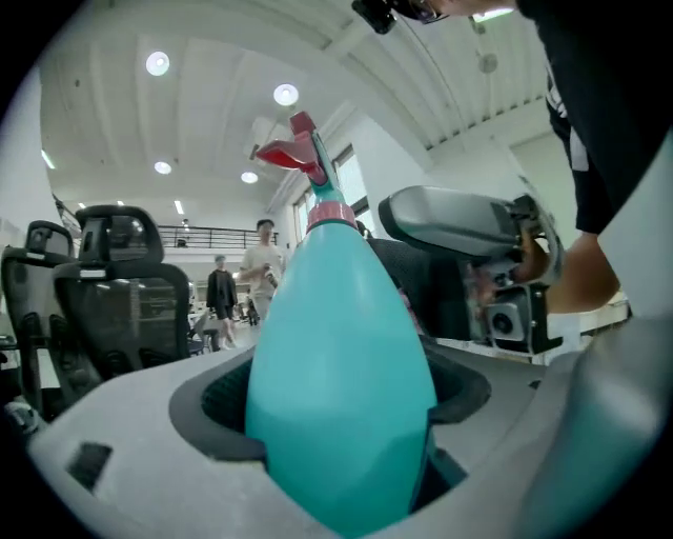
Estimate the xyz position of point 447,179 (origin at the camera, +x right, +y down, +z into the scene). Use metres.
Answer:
(1.548, -1.249, 1.789)

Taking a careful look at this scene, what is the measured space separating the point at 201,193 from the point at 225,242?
1957 millimetres

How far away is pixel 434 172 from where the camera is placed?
1911 millimetres

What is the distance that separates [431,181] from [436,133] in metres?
0.70

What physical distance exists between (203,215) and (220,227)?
73.8cm

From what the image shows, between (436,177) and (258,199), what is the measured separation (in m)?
5.87

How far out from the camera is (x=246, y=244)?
5.34 m

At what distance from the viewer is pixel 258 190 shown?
5.37 meters

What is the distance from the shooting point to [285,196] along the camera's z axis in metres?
5.26

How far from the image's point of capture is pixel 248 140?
10.917 ft

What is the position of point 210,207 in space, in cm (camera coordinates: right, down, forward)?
(-433.0, -208.6, 442.4)

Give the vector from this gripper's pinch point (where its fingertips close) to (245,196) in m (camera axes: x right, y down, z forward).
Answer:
(-3.394, -2.735, 5.017)

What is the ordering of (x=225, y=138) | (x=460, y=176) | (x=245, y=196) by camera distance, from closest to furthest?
(x=460, y=176) → (x=225, y=138) → (x=245, y=196)

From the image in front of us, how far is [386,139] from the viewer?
244.5 centimetres

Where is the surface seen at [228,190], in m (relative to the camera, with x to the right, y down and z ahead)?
(-3.862, -2.809, 4.695)

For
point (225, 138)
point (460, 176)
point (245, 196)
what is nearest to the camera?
point (460, 176)

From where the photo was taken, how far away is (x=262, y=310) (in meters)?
1.52

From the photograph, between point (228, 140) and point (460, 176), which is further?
point (228, 140)

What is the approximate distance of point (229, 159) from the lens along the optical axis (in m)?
3.85

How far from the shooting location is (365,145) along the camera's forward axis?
284.4cm

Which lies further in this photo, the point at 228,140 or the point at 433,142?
the point at 228,140

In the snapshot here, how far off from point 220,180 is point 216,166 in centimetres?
61.2

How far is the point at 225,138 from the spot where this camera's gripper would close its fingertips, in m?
5.69

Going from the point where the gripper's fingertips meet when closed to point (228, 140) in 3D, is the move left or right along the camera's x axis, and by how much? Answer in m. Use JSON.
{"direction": "left", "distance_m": 3.055}

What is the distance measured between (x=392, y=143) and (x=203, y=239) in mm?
5970
